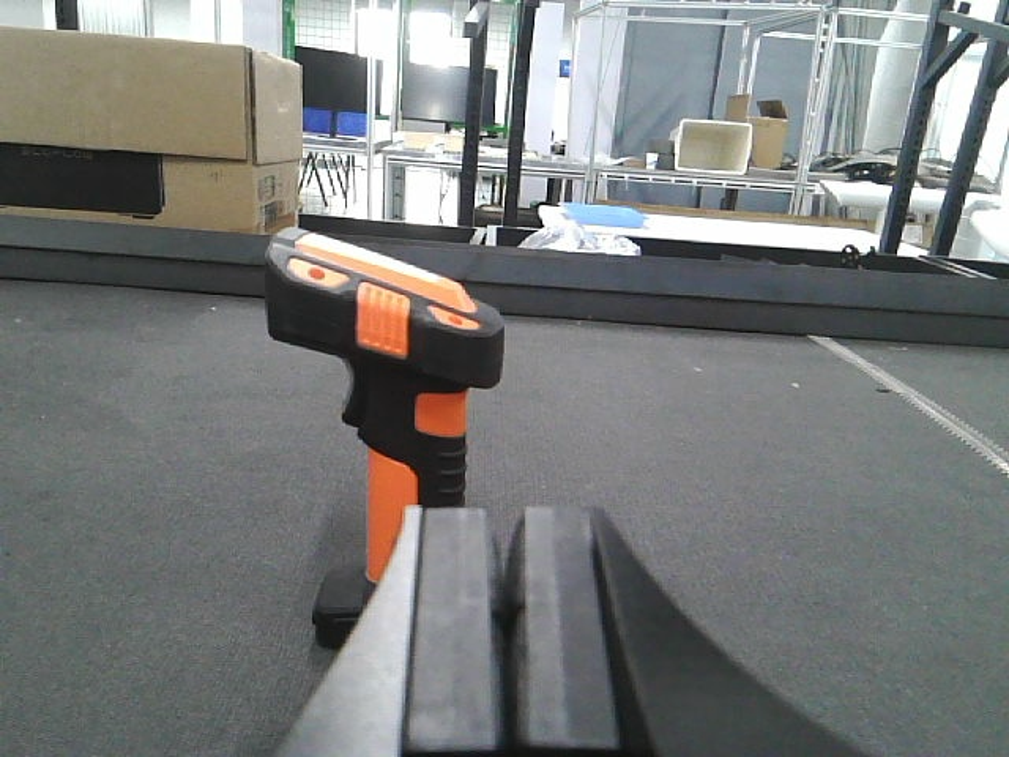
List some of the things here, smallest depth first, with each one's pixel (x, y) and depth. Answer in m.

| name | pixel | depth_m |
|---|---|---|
| orange black handheld scanner | [413, 341] | 0.308 |
| cardboard box | [144, 131] | 0.938 |

